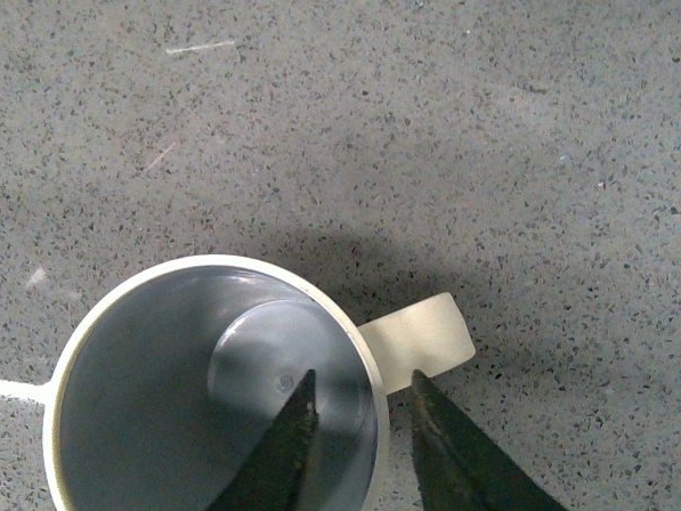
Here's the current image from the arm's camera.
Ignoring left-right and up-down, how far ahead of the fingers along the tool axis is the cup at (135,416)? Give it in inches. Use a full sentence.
The cup at (135,416) lies ahead of the gripper tips, along the gripper axis, by 0.8 inches.
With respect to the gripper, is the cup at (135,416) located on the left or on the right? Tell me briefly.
Measured against the claw, the cup at (135,416) lies left.
